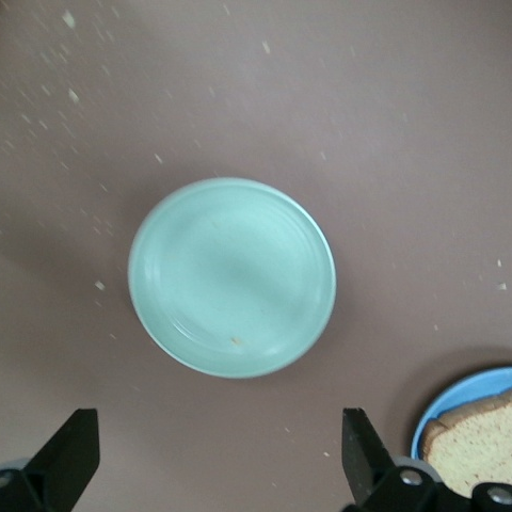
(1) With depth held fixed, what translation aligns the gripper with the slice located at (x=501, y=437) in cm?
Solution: Right by 27.3cm / down by 14.4cm.
